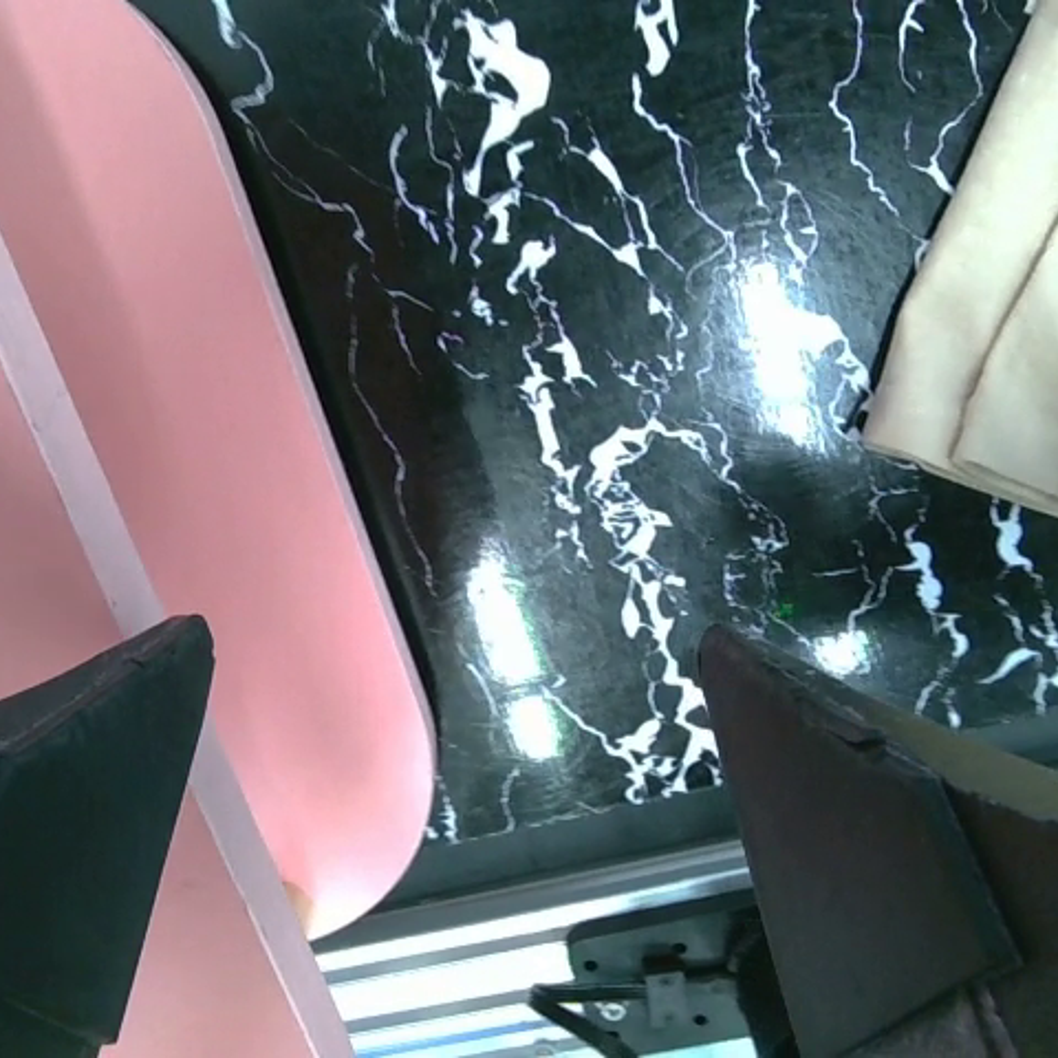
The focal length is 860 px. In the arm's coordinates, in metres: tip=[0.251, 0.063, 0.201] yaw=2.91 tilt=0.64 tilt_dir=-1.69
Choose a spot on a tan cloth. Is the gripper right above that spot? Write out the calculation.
Tan cloth: at (1023, 386)
Where the gripper would land: (500, 476)
Error right in the picture ≈ 0.185 m
Error up in the picture ≈ 0.039 m
Picture right, in the arm's axes = (cos(yaw), sin(yaw)) = (cos(2.91), sin(2.91)) = (-0.973, 0.230)
Picture up, in the arm's axes = (-sin(yaw), cos(yaw)) = (-0.230, -0.973)
Move = error right × picture right + error up × picture up = 0.185 × (-0.973, 0.230) + 0.039 × (-0.230, -0.973) = (-0.189, 0.005) m
Target = tip + move = (0.251, 0.063) + (-0.189, 0.005) = (0.062, 0.068) m
Length of the move = √((-0.189)² + 0.005²) = 0.189 m
Lined up (within 0.02 m)? 0.189 ≥ 0.02, so no
